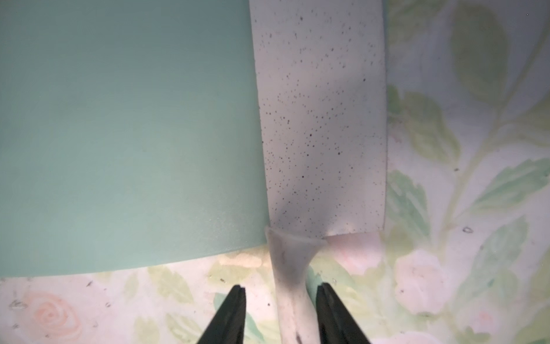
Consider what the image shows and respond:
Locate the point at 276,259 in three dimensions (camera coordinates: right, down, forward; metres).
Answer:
(0.001, 0.051, 0.123)

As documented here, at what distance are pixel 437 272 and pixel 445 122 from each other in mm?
87

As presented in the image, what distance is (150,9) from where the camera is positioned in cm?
10.4

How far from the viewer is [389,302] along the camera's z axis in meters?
0.129

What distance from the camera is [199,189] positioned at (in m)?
0.121

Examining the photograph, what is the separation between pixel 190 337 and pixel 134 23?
19.5 cm

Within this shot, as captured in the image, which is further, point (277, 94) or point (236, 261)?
point (236, 261)

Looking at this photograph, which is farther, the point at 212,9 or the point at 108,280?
the point at 108,280

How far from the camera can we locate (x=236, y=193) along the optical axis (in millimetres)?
120

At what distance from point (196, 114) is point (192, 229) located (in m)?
0.067

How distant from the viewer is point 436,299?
5.00 inches

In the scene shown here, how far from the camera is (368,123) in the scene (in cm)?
10.9

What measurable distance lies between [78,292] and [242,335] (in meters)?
0.143

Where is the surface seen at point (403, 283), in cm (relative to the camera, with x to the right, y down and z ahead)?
(8.3, 6.8, 12.6)

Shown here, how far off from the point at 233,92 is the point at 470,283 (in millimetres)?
182

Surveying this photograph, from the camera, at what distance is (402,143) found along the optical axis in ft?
0.364

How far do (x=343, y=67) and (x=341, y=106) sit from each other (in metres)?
0.019

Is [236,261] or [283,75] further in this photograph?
[236,261]

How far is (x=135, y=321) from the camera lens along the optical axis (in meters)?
0.146

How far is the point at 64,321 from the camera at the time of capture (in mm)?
151

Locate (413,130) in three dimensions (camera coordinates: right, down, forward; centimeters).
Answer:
(7.6, -2.1, 11.0)
